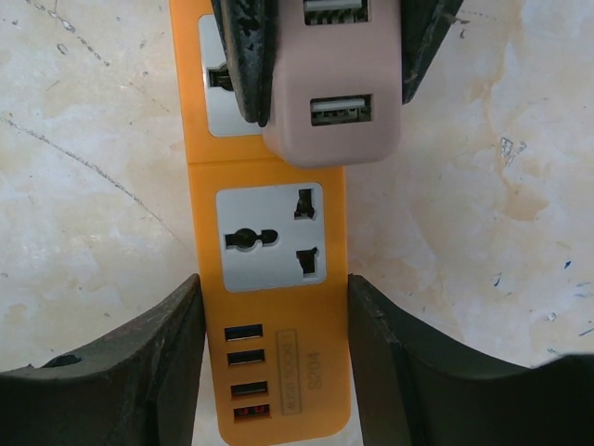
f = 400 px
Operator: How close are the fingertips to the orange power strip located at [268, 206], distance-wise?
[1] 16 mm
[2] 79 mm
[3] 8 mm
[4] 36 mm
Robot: [4] 36 mm
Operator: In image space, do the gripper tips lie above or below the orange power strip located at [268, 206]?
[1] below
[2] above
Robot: [1] below
